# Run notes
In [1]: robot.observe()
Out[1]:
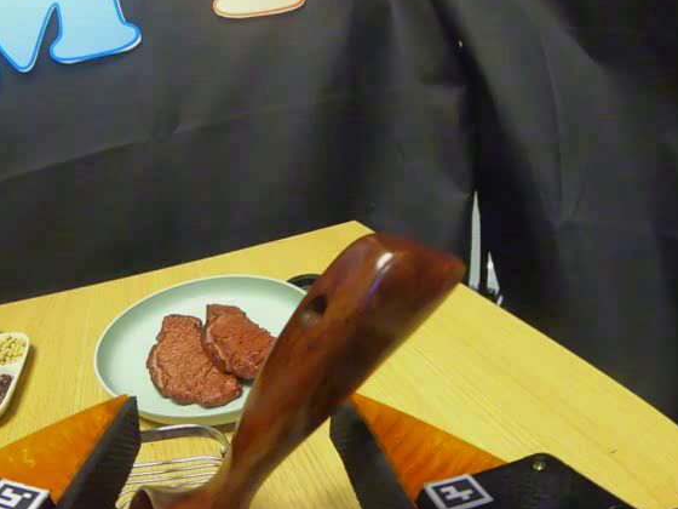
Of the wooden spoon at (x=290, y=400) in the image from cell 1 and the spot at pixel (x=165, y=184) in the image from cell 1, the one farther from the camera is the spot at pixel (x=165, y=184) in the image from cell 1.
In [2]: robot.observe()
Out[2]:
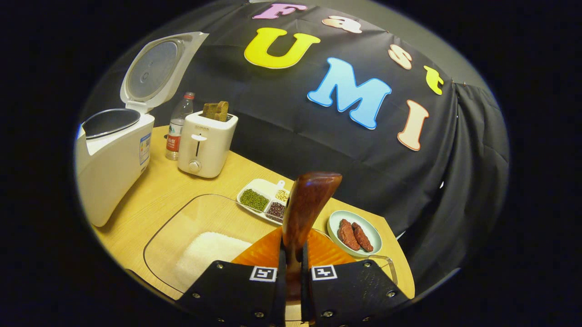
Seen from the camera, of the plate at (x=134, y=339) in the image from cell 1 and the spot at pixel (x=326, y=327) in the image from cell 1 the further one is the plate at (x=134, y=339) in the image from cell 1.
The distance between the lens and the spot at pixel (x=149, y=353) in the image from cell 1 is 0.292 m.
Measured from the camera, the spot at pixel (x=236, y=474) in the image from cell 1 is 0.090 m away.
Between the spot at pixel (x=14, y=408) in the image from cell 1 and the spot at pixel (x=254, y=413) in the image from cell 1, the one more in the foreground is the spot at pixel (x=254, y=413) in the image from cell 1.
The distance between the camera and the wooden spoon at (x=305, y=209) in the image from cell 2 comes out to 0.082 m.
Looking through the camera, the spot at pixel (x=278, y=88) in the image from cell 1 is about 0.562 m away.
